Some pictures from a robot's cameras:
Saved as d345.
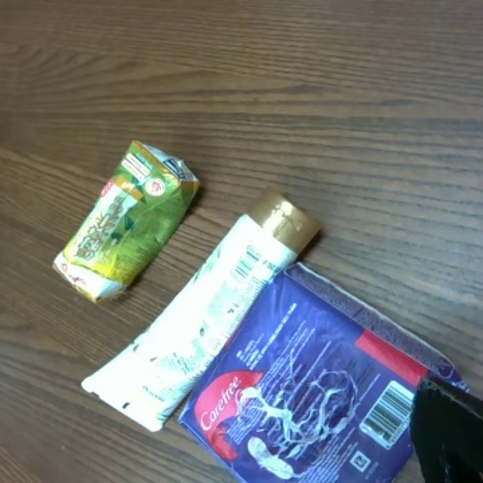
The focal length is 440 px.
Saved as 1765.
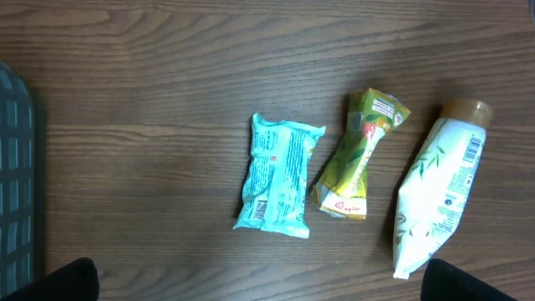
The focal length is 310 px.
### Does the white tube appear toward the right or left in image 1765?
right

